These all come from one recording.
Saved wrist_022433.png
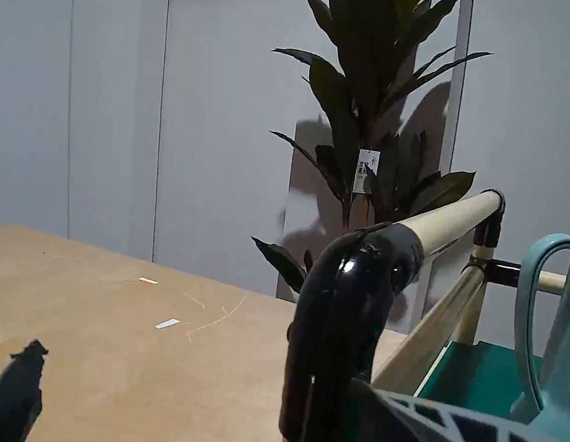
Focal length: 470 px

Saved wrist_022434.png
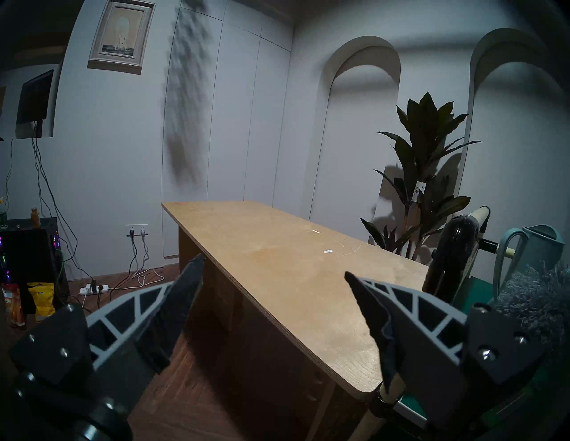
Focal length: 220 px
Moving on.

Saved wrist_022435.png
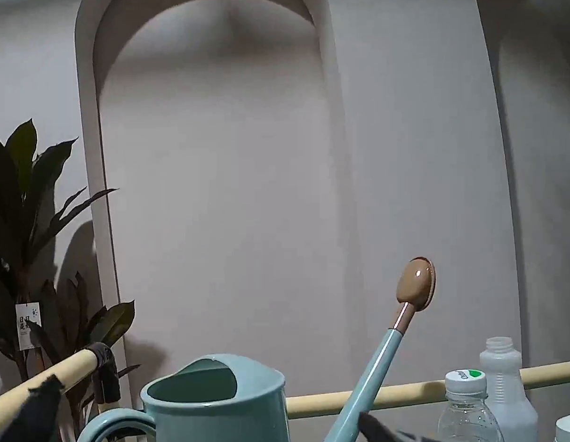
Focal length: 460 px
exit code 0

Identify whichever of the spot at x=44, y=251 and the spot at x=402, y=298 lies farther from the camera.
The spot at x=44, y=251
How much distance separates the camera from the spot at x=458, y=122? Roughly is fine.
About 5 feet
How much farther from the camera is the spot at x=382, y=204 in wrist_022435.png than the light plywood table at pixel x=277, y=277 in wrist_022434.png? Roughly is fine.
3 feet
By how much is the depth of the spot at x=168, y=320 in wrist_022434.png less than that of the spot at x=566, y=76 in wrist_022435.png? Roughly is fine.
6 feet
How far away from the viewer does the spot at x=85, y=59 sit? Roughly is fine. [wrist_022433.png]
About 7 feet
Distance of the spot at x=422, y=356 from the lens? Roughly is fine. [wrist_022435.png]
About 5 feet
